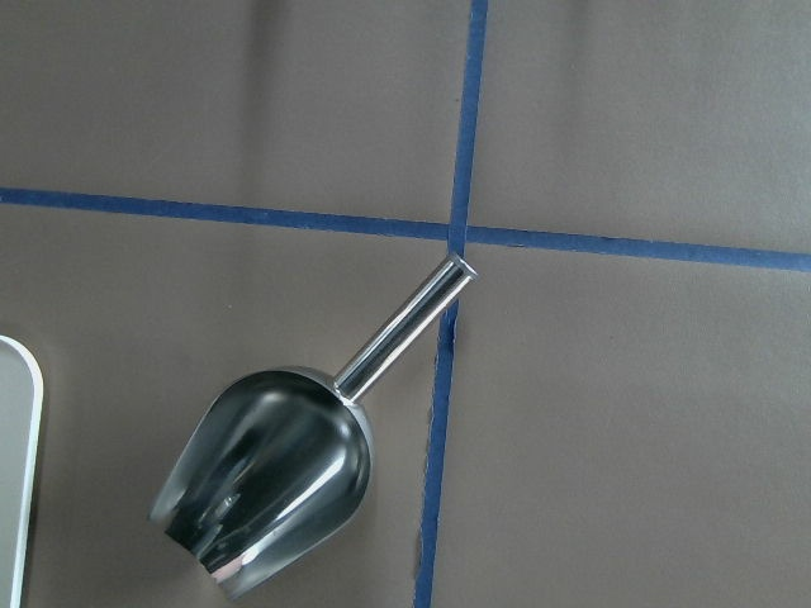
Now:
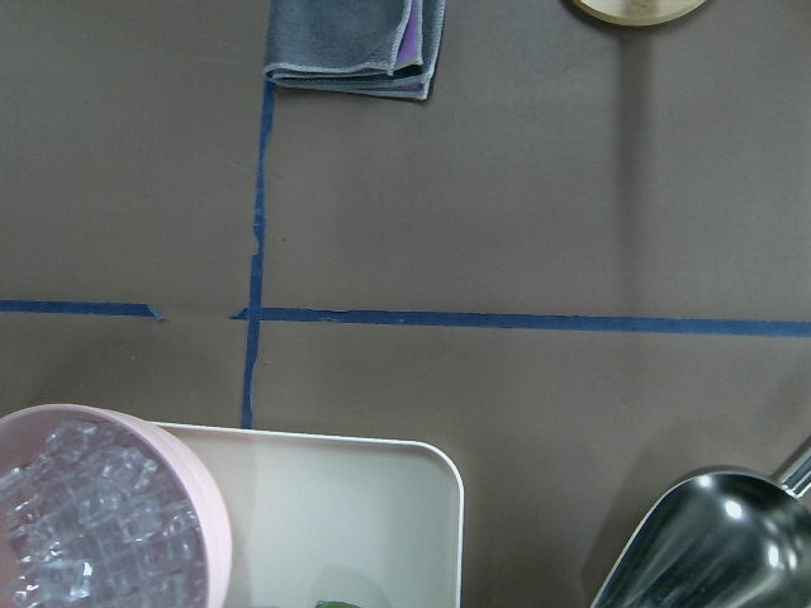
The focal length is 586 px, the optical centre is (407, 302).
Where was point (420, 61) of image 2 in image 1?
out of view
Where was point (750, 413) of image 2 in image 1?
[357, 317]
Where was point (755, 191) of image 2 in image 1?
[387, 76]
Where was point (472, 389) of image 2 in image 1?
[71, 280]
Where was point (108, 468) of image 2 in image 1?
out of view
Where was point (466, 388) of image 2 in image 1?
[66, 278]
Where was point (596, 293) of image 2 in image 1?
[212, 178]
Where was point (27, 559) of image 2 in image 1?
out of view
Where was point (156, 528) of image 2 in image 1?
out of view
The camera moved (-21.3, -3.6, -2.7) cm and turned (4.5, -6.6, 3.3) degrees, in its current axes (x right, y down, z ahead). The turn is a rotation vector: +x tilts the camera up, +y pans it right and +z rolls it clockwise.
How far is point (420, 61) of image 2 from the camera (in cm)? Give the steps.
Same point in image 1: out of view, so can't triangulate
Estimated depth: about 42.7 cm
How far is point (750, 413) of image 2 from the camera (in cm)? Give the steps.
Same point in image 1: (357, 317)
Lens distortion: small
Without the rotation = (357, 317) rotated by (-4.5, 6.6, -3.3) degrees = (427, 364)
Parallax in x = 427 - 750 = -323 px
Pixels from centre = 427 - 407 = 20 px
Depth = (focal length * move right - pixels from centre * move ahead) / parallax = (586 * (-21.3) - 20 * (-2.7)) / (-323) = (-12481.8 - (-54)) / (-323) = -12427.8 / (-323) = 38.5 cm
